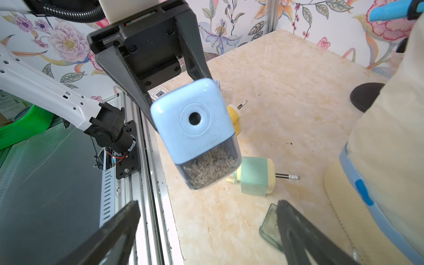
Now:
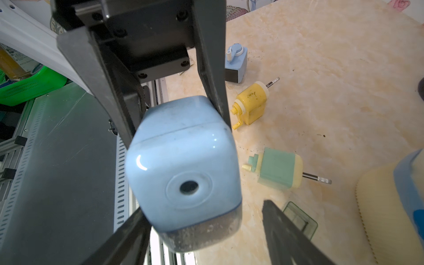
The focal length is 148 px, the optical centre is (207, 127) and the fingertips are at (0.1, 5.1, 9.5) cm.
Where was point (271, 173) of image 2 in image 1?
[249, 177]
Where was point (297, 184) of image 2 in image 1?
[272, 183]
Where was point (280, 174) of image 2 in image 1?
[257, 177]
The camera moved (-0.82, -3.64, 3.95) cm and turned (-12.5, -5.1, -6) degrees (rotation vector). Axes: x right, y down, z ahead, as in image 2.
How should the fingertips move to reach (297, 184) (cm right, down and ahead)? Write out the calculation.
Match in image 1: (272, 183)
Lens distortion: small
Without the rotation = (272, 183) rotated by (12.5, 5.1, 6) degrees = (279, 157)
Shift in y = 157 - 184 = -27 px
Pixels from centre = 157 - 127 = 30 px
Depth = (focal length * move down - pixels from centre * move ahead) / shift = (148 * (-3.64) - 30 * 3.95) / (-27) = (-538.72 - 118.5) / (-27) = -657.22 / (-27) = 24.3 cm
Right of the camera ~ 14.9 cm
Down from the camera ~ 8.8 cm
From the fingertips = (right, down, depth) - fingertips = (14.9, 8.8, 24.3) - (0.1, 5.1, 9.5) = (14.8, 3.7, 14.8) cm
Between the fingers? no
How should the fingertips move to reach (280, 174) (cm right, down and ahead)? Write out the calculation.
Match in image 1: (257, 177)
Lens distortion: small
Without the rotation = (257, 177) rotated by (12.5, 5.1, 6) degrees = (265, 149)
Shift in y = 149 - 174 = -25 px
Pixels from centre = 149 - 127 = 22 px
Depth = (focal length * move down - pixels from centre * move ahead) / shift = (148 * (-3.64) - 22 * 3.95) / (-25) = (-538.72 - 86.9) / (-25) = -625.62 / (-25) = 25.0 cm
Right of the camera ~ 12.5 cm
Down from the camera ~ 7.5 cm
From the fingertips = (right, down, depth) - fingertips = (12.5, 7.5, 25.0) - (0.1, 5.1, 9.5) = (12.4, 2.4, 15.5) cm
Between the fingers? no
